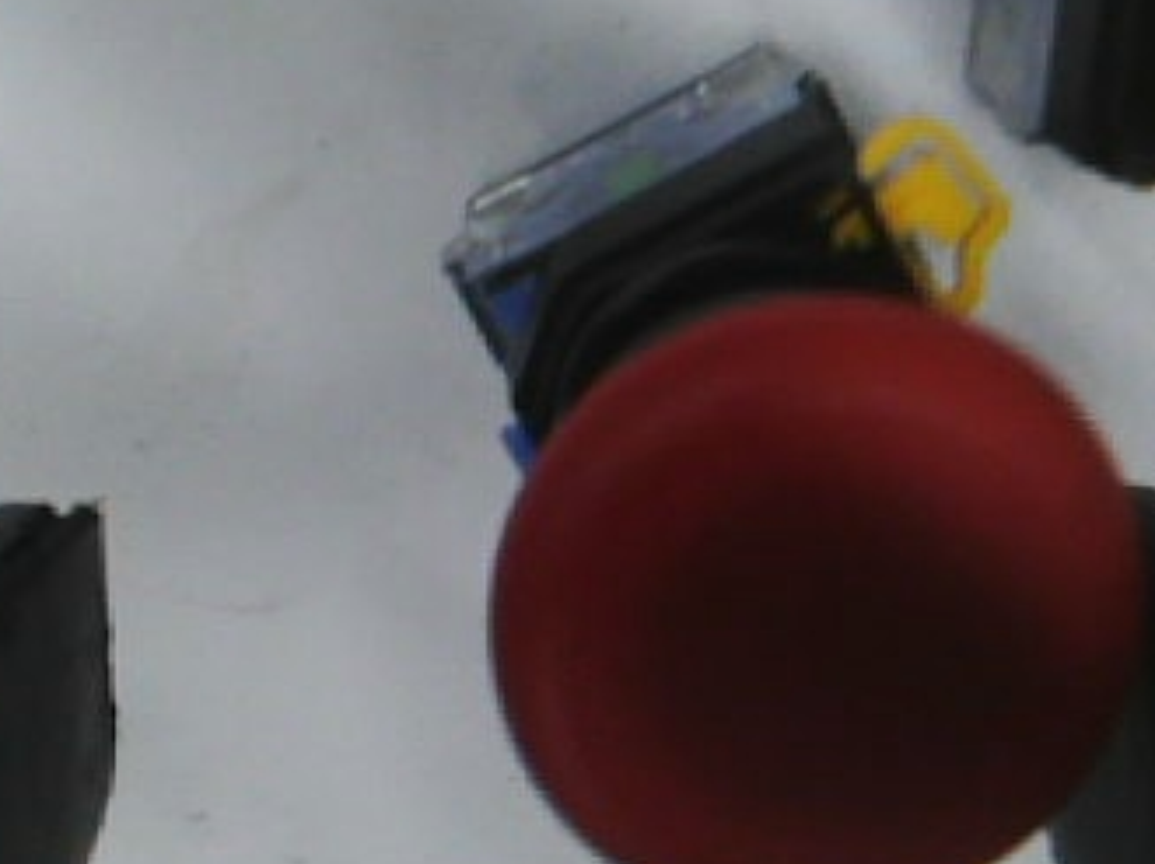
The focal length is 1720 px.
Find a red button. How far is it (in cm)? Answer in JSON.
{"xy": [817, 575], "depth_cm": 10.1}
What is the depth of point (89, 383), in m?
0.170
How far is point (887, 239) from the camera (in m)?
0.145
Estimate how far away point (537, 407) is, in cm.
14.4
